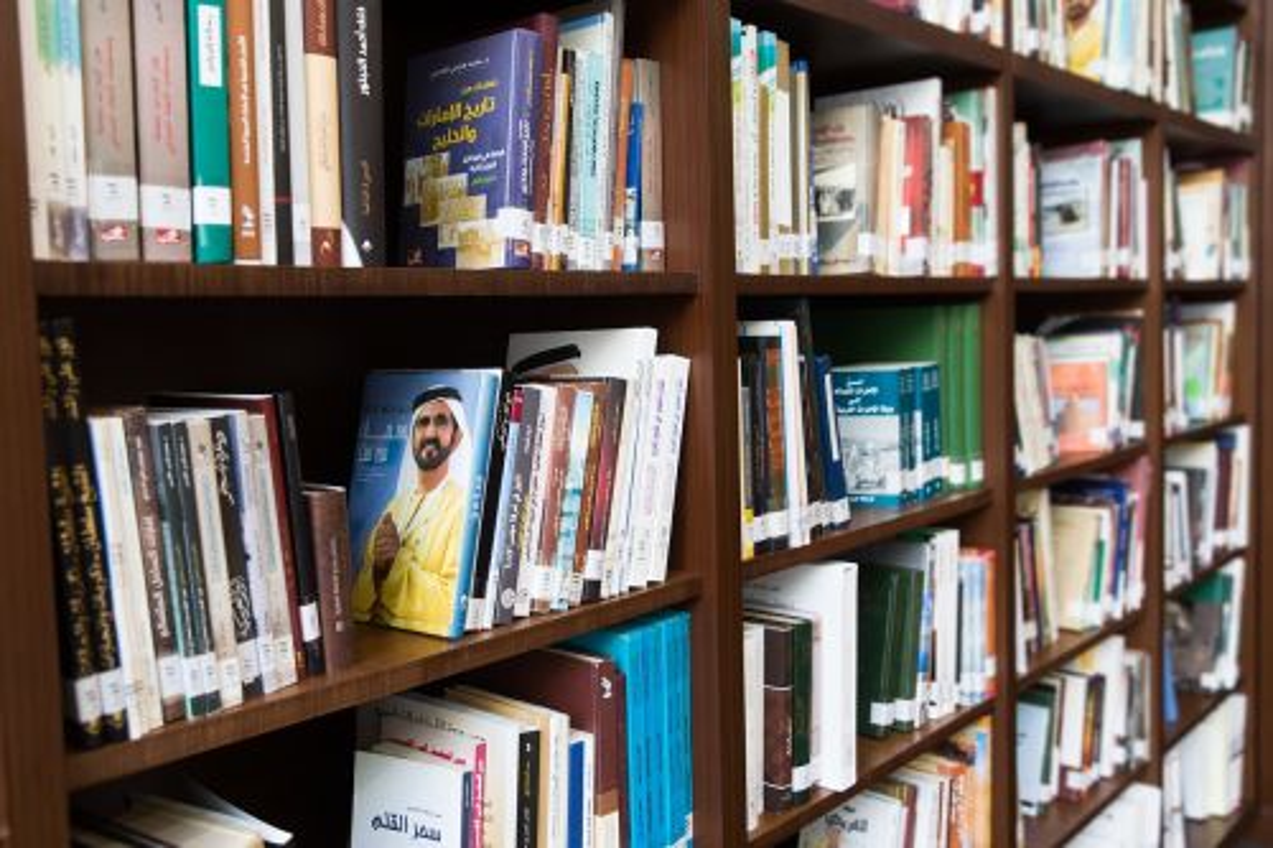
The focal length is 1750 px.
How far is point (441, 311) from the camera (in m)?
2.019
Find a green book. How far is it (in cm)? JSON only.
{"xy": [877, 650], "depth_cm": 224.5}
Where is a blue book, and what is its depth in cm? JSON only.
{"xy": [421, 495], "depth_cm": 170.4}
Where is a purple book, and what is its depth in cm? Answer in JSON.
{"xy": [472, 154], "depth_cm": 174.1}
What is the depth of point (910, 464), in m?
2.281
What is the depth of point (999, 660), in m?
2.439
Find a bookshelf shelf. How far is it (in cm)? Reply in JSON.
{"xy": [344, 283], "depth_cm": 153.7}
